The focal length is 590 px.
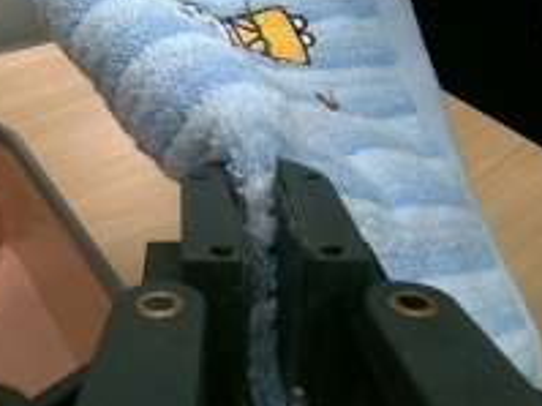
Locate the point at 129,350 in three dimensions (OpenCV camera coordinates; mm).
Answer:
(-15, 15, 61)

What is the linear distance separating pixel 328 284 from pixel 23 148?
24.9cm

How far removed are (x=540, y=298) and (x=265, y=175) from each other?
1.145 feet

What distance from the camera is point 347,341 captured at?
3.24 inches

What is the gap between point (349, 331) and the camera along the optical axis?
82 mm

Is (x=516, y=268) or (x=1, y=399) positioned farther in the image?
(x=516, y=268)

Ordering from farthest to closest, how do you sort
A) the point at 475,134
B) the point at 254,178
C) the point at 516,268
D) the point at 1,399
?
1. the point at 475,134
2. the point at 516,268
3. the point at 254,178
4. the point at 1,399

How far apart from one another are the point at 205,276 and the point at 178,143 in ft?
0.14

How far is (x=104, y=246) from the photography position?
364 mm

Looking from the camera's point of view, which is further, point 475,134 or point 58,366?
point 475,134

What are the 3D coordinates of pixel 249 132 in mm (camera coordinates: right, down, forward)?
(-4, -13, 110)

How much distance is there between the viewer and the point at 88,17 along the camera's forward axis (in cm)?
11.7

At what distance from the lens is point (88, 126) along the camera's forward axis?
452mm

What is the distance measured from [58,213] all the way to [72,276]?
31 millimetres

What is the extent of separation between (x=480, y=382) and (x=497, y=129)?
532mm

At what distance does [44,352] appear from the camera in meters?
0.30

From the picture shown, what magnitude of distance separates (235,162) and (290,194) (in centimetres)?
1.7

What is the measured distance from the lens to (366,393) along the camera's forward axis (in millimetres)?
77

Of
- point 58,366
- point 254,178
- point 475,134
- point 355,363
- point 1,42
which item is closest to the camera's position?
point 355,363

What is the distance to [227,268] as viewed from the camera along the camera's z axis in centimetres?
7.7

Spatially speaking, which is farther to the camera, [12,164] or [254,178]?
[12,164]

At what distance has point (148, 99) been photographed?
112 millimetres

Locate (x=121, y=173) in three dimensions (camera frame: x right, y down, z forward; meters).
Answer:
(-0.110, -0.022, 0.420)
